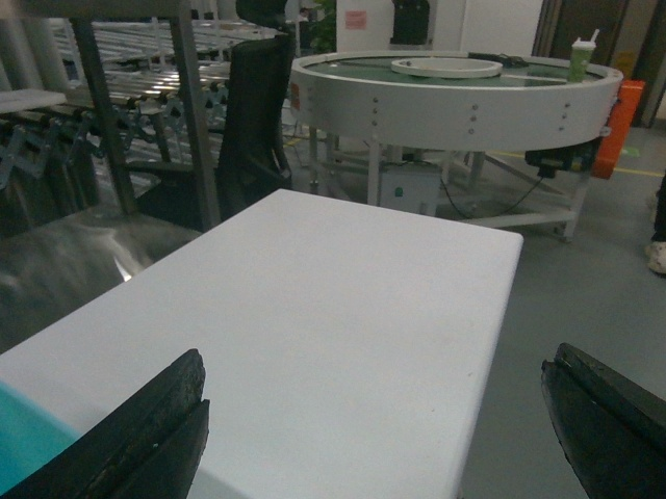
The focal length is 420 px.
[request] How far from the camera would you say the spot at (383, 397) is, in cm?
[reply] ~40.8 centimeters
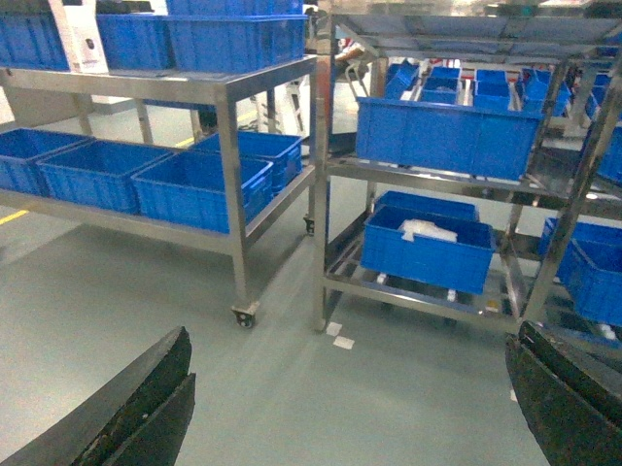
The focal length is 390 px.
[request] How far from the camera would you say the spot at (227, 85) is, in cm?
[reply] ~106.3 centimeters
